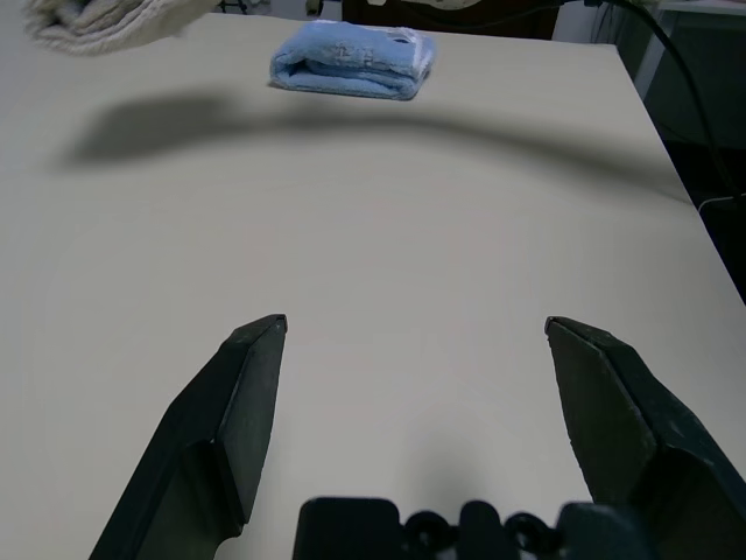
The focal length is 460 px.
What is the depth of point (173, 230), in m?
0.321
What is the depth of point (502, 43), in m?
0.697
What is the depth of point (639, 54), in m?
1.211
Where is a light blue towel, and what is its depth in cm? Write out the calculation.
Pixel: (332, 57)
Edges: (349, 95), (356, 25)
Span in pixels = √((356 - 349)² + (95 - 25)²) = 70 px
True span ≈ 7.5 cm
Distance from the camera = focal length × true span / span in pixels = 460 × 7.5 / 70 = 49.3 cm
